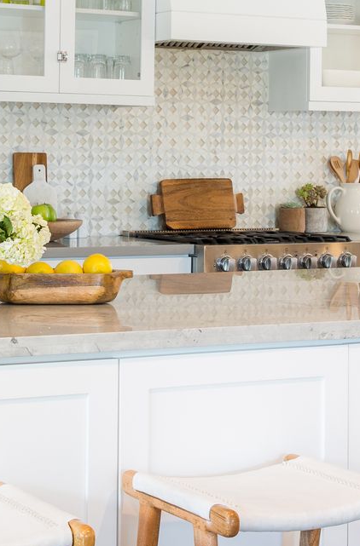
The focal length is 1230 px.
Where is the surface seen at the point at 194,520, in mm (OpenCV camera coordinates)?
(24, 413, 2050)

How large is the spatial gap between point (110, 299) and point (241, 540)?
597 millimetres

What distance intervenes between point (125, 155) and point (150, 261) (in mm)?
782

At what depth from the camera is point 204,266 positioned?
4.87 m

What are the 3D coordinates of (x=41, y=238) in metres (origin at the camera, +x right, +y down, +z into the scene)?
(-0.28, -0.07, 2.54)

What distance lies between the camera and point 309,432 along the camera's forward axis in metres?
2.52

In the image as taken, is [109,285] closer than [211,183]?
Yes

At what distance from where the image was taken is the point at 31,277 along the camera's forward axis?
266 centimetres

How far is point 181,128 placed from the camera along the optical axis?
5579 millimetres

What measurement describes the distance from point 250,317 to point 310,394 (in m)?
0.21

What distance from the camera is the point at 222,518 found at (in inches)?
77.1

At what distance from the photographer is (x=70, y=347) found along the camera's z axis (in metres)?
2.21

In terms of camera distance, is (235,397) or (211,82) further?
(211,82)

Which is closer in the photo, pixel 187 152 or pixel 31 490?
pixel 31 490

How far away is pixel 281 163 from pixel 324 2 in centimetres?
80

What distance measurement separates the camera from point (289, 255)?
197 inches

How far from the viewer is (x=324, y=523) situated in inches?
80.3

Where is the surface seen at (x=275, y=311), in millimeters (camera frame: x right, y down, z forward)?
(201, 80, 2575)

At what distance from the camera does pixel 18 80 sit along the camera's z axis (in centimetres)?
489

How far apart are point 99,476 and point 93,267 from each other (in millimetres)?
542

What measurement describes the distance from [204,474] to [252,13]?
3115 mm
